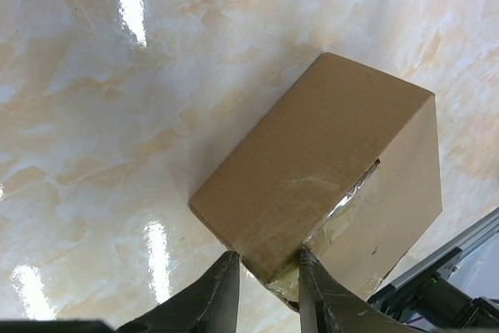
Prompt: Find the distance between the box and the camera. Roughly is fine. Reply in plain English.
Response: The box sits 147 mm from the camera.

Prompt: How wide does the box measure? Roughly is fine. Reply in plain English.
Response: To grasp the box, the gripper must open about 100 mm.

